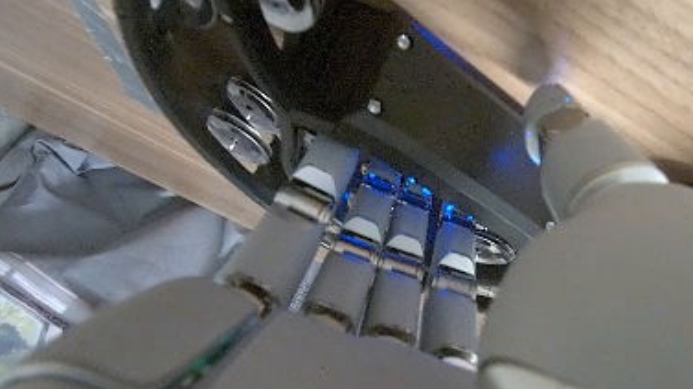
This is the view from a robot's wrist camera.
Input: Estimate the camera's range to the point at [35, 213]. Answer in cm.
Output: 52.2
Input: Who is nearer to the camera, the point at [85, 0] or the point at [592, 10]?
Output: point at [592, 10]
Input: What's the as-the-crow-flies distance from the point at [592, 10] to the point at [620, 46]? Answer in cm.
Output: 1.4
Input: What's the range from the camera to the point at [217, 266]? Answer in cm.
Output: 54.7
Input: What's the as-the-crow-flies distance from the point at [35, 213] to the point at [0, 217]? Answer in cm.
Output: 3.1
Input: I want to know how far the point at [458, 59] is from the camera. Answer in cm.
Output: 14.2
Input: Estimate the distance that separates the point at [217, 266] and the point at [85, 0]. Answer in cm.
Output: 35.4
